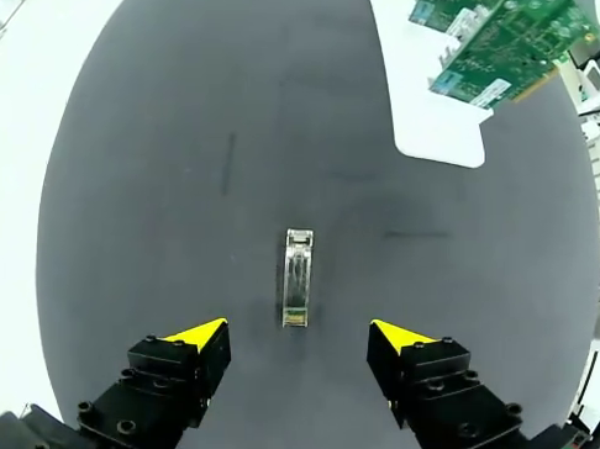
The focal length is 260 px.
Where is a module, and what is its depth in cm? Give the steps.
Position in the image: (296, 276)
Endpoints: (293, 325), (300, 229)
Size in pixels = √((300 - 293)² + (325 - 229)²) = 96 px
Actual size ≈ 5.7 cm
Depth = focal length · actual size / size in pixels = 260 · 5.7 / 96 = 15.4 cm
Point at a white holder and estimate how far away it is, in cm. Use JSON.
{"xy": [441, 125], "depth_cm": 16.7}
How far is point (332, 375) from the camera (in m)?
0.146
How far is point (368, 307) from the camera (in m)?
0.153
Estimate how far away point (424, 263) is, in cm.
16.0
